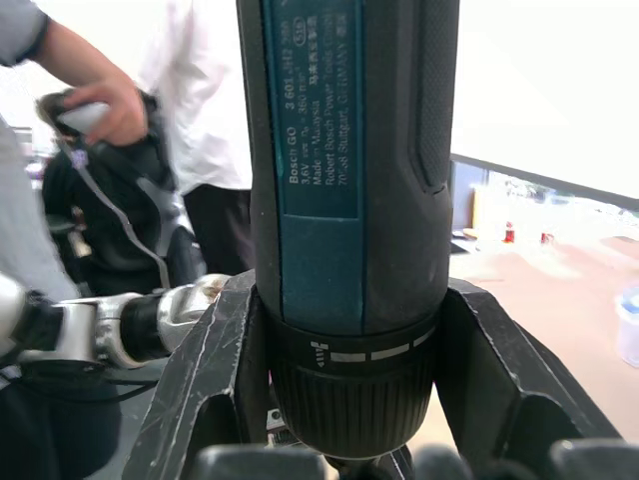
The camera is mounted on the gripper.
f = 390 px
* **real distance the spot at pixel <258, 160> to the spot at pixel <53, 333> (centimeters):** 35.0
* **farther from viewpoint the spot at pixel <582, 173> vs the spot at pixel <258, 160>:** spot at pixel <582, 173>
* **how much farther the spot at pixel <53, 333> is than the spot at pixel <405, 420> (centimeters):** 24.2
